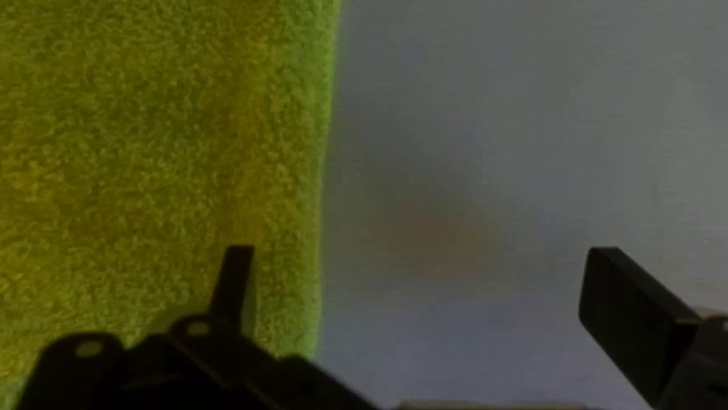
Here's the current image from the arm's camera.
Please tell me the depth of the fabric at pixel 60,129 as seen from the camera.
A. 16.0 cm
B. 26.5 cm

A

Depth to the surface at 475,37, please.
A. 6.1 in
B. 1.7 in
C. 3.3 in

A

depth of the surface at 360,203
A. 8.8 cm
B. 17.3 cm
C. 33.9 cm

B

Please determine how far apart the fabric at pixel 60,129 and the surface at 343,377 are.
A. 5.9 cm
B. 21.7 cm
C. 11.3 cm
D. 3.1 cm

C

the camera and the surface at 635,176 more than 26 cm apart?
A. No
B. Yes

A

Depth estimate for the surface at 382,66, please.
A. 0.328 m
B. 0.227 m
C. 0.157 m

C

